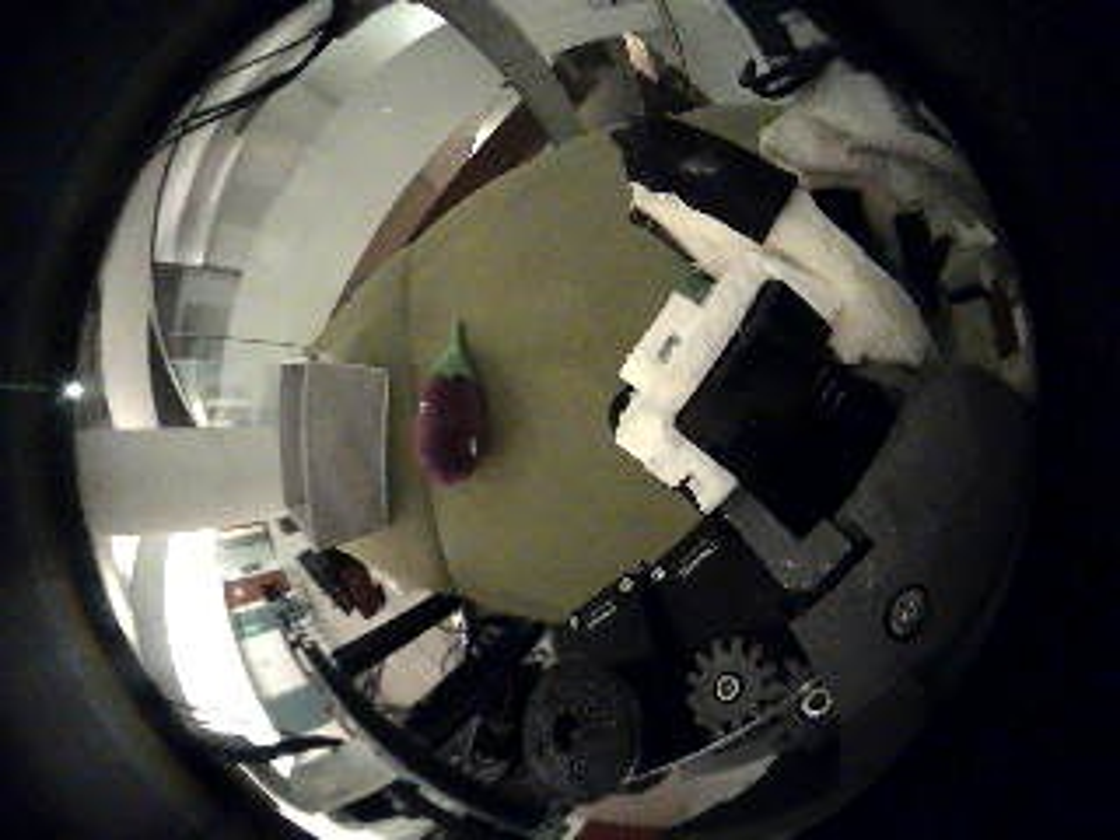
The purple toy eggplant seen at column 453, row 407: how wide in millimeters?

Around 69 millimeters

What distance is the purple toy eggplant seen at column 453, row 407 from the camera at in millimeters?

Around 283 millimeters

